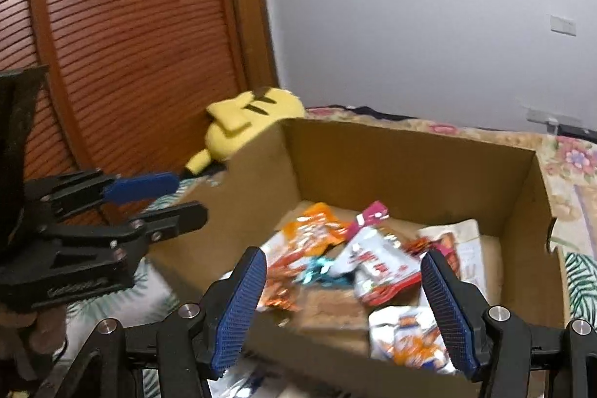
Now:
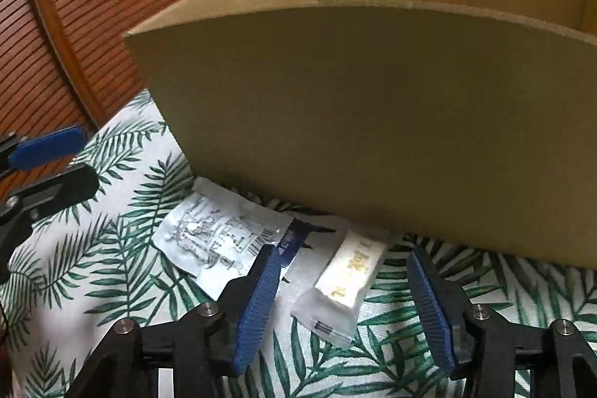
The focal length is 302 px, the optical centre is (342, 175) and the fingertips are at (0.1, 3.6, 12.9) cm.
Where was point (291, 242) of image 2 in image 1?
[254, 380]
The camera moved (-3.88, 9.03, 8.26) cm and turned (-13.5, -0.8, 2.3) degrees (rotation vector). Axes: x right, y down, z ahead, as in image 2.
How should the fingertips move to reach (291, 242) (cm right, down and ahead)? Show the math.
Match in image 1: (254, 380)
Lens distortion: too large to triangulate
Depth ≈ 16.1 cm
Right of the camera ≈ -2.8 cm
Down from the camera ≈ 3.7 cm
Offset = (right, down, depth) − fingertips = (-2.8, 3.7, 16.1) − (0.1, 3.6, 12.9) = (-2.9, 0.1, 3.2) cm
Would closing now pinch that exact spot? no
